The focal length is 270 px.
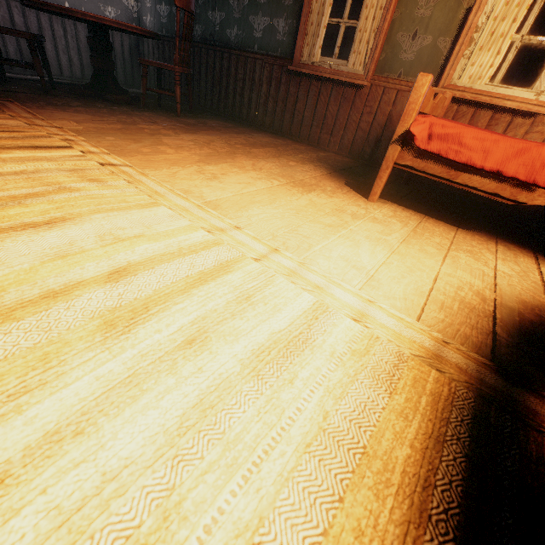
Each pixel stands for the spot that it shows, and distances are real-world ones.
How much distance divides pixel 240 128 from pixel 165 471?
4023 millimetres

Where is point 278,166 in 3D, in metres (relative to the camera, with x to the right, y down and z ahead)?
(0.06, -0.95, 2.45)

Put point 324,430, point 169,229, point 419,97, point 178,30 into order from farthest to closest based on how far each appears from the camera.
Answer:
point 178,30
point 419,97
point 169,229
point 324,430

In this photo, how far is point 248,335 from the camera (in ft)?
2.39

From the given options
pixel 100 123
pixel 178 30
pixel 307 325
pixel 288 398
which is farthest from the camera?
pixel 178 30

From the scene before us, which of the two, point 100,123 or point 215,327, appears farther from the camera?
point 100,123

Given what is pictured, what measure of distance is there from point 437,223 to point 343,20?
2621mm

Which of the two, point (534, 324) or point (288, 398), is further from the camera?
point (534, 324)

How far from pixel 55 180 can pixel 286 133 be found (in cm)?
322

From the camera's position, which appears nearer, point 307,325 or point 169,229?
point 307,325

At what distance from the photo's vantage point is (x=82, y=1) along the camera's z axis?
13.4 feet

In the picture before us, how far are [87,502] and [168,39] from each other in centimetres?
597

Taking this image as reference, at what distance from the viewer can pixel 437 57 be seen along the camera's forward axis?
8.67 ft

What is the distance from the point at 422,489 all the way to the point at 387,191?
2.39m

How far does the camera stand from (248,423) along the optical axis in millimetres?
545

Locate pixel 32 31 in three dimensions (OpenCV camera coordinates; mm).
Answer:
(-3362, -3374, 3822)

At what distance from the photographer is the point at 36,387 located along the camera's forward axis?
522mm

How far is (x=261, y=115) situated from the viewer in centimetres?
395

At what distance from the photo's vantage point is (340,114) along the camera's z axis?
331cm

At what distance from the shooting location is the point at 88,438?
0.47m

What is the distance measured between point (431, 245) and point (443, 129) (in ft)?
2.48

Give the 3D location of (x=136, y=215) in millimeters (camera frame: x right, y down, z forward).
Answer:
(-567, -240, 1138)

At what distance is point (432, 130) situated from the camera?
1.73 m
